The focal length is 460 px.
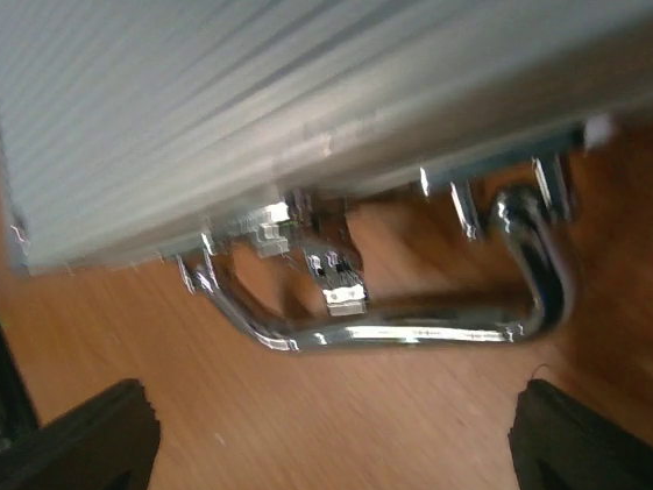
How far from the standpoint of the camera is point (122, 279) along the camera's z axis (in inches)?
9.23

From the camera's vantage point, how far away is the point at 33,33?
128 mm

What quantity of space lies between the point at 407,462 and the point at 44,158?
13.5 cm

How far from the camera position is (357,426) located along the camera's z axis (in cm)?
14.0

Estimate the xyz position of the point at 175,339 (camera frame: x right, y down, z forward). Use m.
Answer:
(-0.068, 0.043, 0.206)

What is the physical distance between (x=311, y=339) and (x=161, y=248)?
2.08 inches

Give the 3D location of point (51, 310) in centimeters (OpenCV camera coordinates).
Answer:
(-18.6, 4.4, 30.7)

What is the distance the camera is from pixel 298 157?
2.86 inches

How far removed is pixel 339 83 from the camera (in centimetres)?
6.6

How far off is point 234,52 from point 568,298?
0.077 m

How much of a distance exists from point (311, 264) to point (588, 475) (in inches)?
2.69

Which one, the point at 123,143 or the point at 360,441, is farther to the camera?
the point at 360,441

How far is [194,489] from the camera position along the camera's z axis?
0.208m

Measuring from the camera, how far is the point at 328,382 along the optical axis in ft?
0.482

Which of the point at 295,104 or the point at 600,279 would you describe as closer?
the point at 295,104

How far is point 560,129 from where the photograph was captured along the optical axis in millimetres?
70

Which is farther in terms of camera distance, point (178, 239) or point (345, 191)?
point (178, 239)

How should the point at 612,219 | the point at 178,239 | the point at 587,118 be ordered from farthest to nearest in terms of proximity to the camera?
the point at 178,239 → the point at 612,219 → the point at 587,118

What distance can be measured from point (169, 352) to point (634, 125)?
0.196 metres

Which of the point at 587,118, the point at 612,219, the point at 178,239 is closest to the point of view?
the point at 587,118

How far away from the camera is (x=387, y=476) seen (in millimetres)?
135

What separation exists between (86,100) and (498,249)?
108mm

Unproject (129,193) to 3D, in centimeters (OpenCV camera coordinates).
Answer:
(-4.5, -1.2, 10.5)
